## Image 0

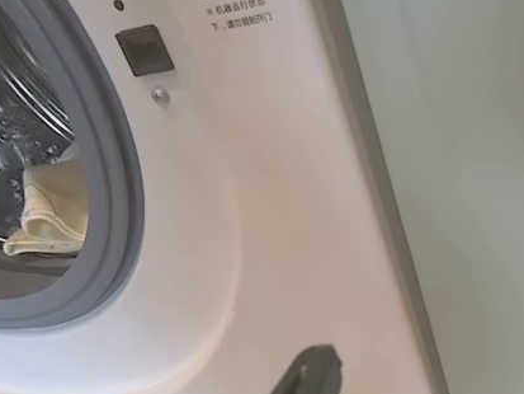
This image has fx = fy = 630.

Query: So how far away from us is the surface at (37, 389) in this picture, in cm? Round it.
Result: 56 cm
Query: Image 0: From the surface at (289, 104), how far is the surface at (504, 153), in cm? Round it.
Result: 11 cm
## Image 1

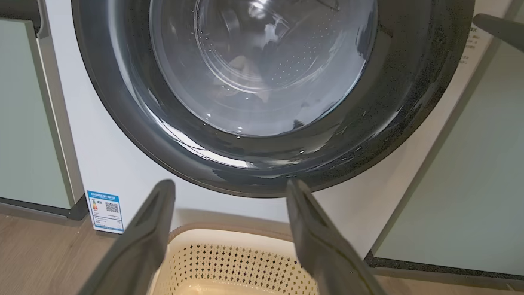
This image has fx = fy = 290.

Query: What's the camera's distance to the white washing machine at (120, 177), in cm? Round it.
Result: 53 cm
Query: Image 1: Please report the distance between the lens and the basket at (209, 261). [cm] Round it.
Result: 58 cm
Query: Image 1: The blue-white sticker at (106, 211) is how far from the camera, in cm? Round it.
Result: 58 cm
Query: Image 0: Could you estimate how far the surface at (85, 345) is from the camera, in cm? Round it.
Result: 51 cm
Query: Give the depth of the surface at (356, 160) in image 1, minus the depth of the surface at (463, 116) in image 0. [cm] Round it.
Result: 16 cm
